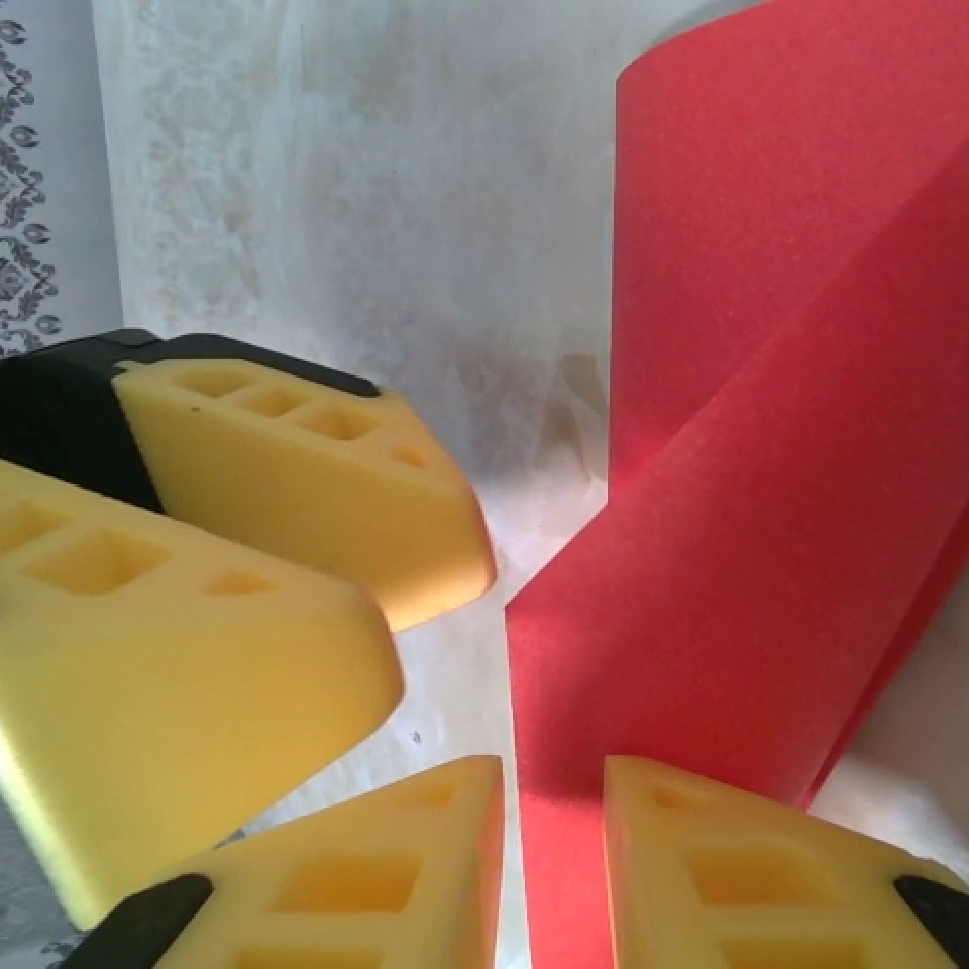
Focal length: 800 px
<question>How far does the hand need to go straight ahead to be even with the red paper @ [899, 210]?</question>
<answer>11 mm</answer>
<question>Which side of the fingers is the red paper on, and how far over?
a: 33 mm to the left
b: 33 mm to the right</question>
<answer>b: 33 mm to the right</answer>
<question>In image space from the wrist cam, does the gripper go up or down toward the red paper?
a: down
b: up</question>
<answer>b: up</answer>
